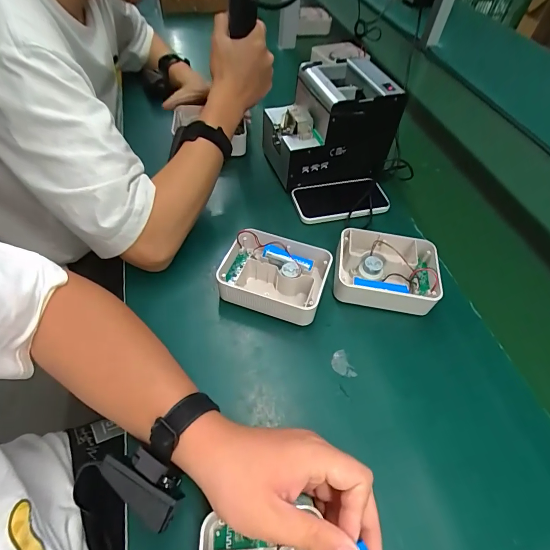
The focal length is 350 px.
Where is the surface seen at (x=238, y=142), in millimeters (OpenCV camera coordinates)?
(-65, -235, 617)

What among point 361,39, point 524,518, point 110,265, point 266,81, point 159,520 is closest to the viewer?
point 159,520

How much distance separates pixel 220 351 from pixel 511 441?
0.32 metres

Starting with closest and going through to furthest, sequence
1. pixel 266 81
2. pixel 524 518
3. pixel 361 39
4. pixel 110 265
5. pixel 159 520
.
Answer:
1. pixel 159 520
2. pixel 524 518
3. pixel 266 81
4. pixel 110 265
5. pixel 361 39

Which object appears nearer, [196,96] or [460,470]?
[460,470]

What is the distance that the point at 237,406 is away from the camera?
365 millimetres

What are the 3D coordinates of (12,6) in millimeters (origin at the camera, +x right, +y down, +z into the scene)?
(-250, -256, 333)

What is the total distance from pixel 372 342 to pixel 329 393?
0.271 feet

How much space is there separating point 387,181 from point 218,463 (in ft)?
1.72

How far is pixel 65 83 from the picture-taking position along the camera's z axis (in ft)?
1.17

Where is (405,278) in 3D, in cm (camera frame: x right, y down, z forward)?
(17.2, 0.5, 45.8)

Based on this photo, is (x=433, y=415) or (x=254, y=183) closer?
(x=433, y=415)

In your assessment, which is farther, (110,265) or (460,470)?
(110,265)

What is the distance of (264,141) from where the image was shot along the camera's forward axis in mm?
646

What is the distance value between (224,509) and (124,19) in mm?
854

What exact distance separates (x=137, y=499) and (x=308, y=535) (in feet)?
0.44

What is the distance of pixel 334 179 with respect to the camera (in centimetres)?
58.2

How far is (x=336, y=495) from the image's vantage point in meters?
0.29

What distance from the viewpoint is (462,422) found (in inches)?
14.40

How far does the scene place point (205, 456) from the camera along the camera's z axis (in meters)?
0.27

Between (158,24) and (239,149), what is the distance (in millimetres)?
676

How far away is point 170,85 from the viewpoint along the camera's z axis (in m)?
0.71

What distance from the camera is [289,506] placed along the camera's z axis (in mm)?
255
